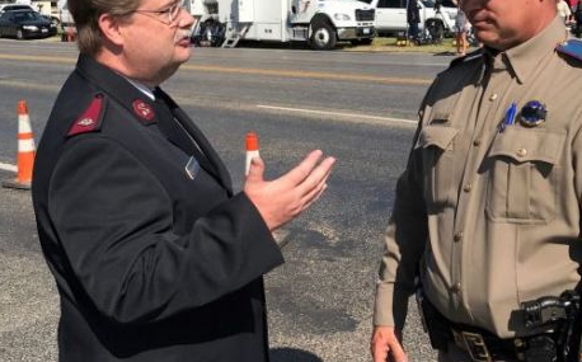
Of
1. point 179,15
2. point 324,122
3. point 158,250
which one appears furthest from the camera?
point 324,122

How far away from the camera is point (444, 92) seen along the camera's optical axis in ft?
7.47

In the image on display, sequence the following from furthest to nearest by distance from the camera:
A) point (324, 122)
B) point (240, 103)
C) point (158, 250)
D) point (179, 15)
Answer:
point (240, 103) > point (324, 122) > point (179, 15) > point (158, 250)

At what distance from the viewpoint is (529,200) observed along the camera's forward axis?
6.25 ft

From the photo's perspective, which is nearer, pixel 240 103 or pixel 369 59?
pixel 240 103

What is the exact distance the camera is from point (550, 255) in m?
1.92

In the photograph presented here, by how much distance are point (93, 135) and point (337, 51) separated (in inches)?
946

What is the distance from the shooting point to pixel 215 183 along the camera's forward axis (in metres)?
2.08

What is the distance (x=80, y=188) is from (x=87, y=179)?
24 mm

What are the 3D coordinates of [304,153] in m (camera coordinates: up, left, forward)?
(0.31, -0.15, 9.07)

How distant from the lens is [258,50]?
27152mm

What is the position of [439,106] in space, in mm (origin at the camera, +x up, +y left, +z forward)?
(205, -404, 2236)

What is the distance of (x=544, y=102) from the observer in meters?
1.92

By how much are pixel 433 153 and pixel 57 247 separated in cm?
97

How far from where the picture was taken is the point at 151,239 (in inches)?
71.1

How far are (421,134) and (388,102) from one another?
406 inches

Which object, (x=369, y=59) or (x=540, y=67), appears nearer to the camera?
(x=540, y=67)

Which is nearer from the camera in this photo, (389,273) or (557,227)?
(557,227)

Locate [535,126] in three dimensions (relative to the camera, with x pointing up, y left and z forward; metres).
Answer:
(0.13, -0.57, 1.90)

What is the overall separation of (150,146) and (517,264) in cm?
90

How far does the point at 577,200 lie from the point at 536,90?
11.2 inches

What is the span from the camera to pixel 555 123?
188 centimetres

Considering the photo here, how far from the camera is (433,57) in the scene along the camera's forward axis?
21.7 metres
